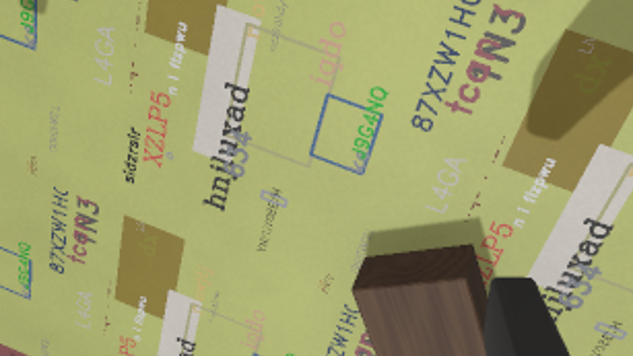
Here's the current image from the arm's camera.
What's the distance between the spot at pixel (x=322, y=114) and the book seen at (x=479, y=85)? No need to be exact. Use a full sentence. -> distance from the spot at pixel (x=322, y=114) to the book seen at (x=479, y=85) is roughly 1 in
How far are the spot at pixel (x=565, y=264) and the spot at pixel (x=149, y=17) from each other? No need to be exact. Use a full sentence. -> A straight line from the spot at pixel (x=565, y=264) to the spot at pixel (x=149, y=17) would be 3 in long.
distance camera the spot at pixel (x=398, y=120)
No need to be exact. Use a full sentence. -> Looking through the camera, the spot at pixel (x=398, y=120) is about 5 in away.
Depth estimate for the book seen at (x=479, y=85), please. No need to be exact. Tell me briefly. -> The book seen at (x=479, y=85) sits 4 in from the camera.
